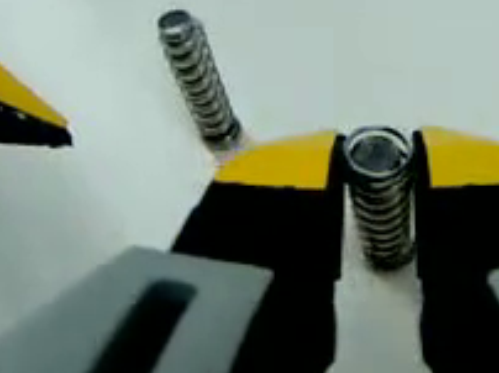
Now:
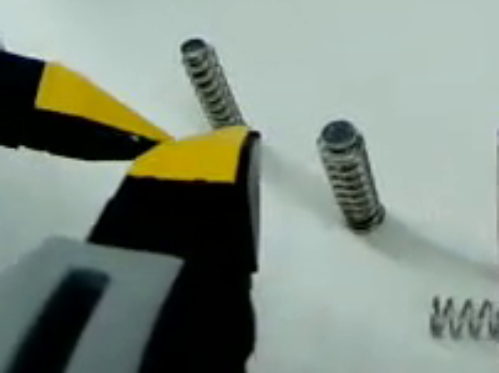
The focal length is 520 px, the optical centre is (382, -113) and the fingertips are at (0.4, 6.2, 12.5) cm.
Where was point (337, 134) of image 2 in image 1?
[373, 157]
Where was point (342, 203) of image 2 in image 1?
[365, 238]
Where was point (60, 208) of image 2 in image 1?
out of view
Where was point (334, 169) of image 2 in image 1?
[363, 197]
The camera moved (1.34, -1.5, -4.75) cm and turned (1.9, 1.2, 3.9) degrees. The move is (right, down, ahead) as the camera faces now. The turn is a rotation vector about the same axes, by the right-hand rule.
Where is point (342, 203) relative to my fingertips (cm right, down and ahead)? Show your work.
In image 1: (365, 238)
Lens distortion: large, but it mostly cancels out here
With the camera's turn undone = (365, 238) rotated by (-1.9, -1.2, -3.9) degrees = (379, 265)
Shift in y = 265 - 203 = 62 px
Pixels from centre = 265 - (-113) = 378 px
Depth = (focal length × move down - pixels from centre × move ahead) / shift = (520 × (-1.5) - 378 × (-4.75)) / 62 = (-780 - (-1795.5)) / 62 = 1015.5 / 62 = 16.4 cm
Right of the camera ≈ -1.5 cm
Down from the camera ≈ 11.5 cm
Offset = (right, down, depth) - fingertips = (-1.5, 11.5, 16.4) - (0.4, 6.2, 12.5) = (-1.9, 5.3, 3.9) cm
Between the fingers? no
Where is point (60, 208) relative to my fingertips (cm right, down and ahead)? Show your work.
In image 1: out of view, so can't triangulate
Depth by eye ≈ 17.3 cm
Right of the camera ≈ -15.0 cm
Down from the camera ≈ 15.0 cm
Offset = (right, down, depth) - fingertips = (-15.0, 15.0, 17.3) - (0.4, 6.2, 12.5) = (-15.4, 8.8, 4.8) cm
Between the fingers? no
